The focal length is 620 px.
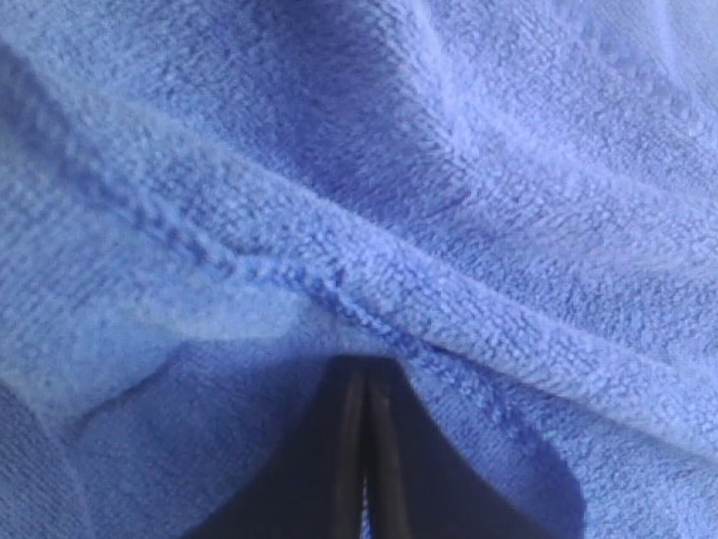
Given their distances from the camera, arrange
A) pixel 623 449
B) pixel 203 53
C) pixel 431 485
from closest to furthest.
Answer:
pixel 431 485, pixel 203 53, pixel 623 449

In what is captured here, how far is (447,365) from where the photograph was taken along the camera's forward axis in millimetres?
120

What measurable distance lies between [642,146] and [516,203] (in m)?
0.032

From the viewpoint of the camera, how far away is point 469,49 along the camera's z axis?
0.112 m

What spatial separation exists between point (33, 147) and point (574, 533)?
0.122 metres

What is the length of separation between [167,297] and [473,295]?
5.4 centimetres

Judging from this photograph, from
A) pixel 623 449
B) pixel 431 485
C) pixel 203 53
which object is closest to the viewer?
pixel 431 485

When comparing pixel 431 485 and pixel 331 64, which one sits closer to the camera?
pixel 431 485

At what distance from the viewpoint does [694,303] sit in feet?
0.428

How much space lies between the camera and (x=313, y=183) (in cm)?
11.1

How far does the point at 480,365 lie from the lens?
0.120m

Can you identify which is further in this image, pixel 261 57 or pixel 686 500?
pixel 686 500

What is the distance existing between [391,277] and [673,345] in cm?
6.5

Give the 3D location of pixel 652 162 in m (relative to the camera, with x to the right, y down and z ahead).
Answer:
(0.059, -0.021, 0.124)

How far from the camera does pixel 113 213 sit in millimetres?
96

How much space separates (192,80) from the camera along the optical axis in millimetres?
102

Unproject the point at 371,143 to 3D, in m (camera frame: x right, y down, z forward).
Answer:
(0.002, -0.022, 0.109)

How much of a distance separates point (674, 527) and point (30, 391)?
129 millimetres

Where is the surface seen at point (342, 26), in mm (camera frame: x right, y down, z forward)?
(-3, -40, 101)

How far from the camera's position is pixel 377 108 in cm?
10.6

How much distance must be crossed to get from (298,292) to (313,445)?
0.030m

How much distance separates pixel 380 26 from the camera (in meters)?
0.101
